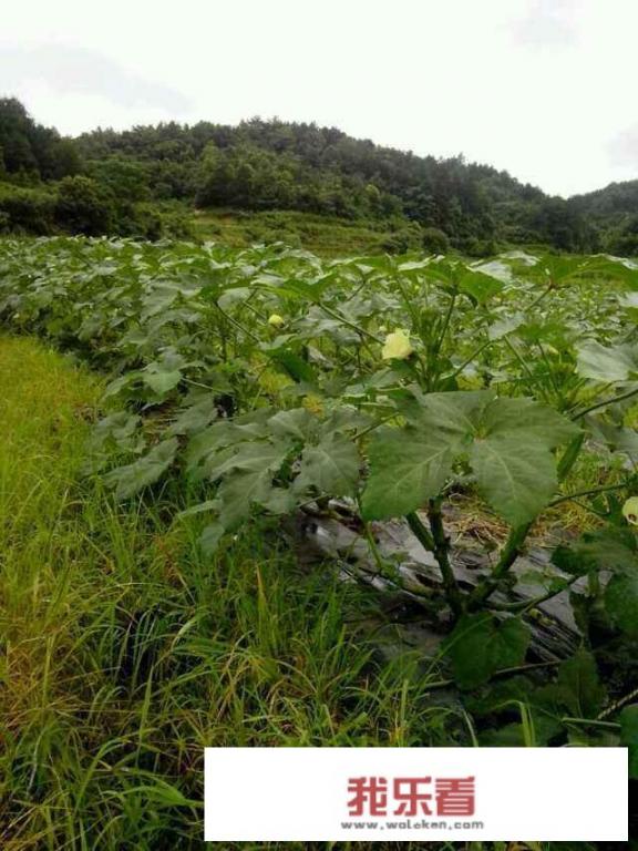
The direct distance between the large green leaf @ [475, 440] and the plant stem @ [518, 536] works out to 6.5 inches.
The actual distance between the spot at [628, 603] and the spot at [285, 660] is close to 19.6 inches.
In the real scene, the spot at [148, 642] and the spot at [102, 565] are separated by 5.9 inches, point to point.
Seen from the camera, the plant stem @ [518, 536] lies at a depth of 40.3 inches.
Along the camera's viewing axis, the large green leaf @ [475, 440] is 38.5 inches out.
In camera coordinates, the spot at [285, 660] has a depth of 41.5 inches.
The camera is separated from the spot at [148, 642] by 41.9 inches.
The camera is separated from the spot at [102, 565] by 44.3 inches.
